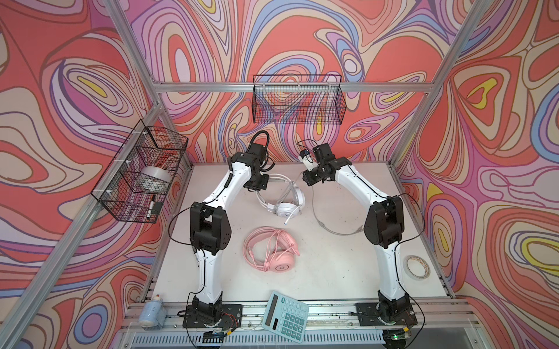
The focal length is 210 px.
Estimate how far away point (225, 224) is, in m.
0.556
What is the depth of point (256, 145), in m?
0.768
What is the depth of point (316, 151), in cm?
80.7
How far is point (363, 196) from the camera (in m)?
0.622
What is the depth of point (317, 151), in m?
0.805
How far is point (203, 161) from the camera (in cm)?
127.0
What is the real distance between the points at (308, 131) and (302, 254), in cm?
62.6
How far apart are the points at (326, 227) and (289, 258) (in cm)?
25.9
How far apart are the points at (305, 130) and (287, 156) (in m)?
0.195
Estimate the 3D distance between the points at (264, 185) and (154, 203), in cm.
39.3
